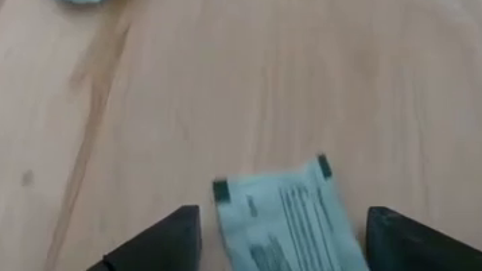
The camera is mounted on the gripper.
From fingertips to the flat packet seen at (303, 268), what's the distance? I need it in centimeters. About 1.2 centimeters straight-line.
